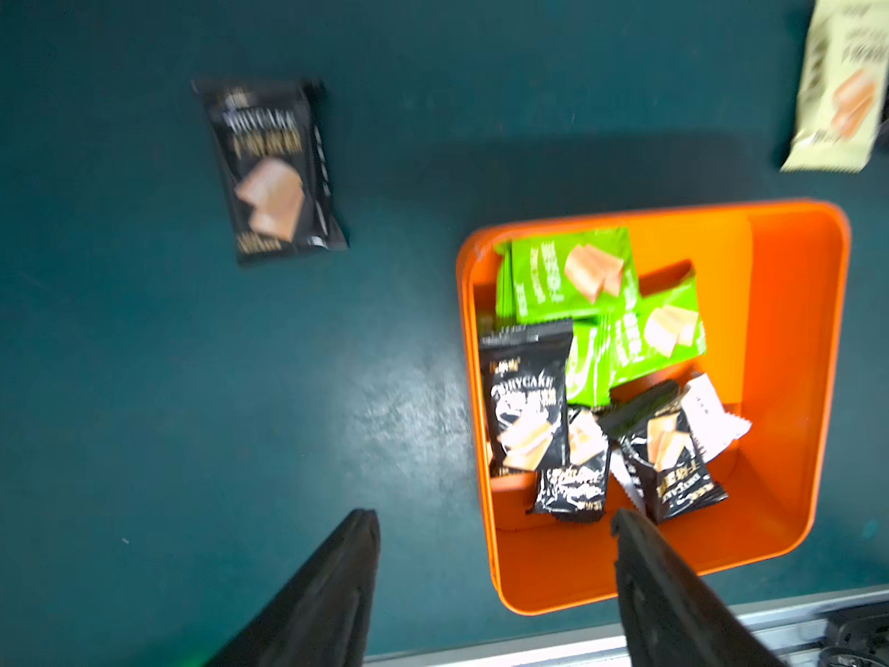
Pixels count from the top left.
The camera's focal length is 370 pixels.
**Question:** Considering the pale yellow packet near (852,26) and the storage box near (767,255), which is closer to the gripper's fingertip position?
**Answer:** storage box

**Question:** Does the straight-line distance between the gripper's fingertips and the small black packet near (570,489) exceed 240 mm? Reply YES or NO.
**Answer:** NO.

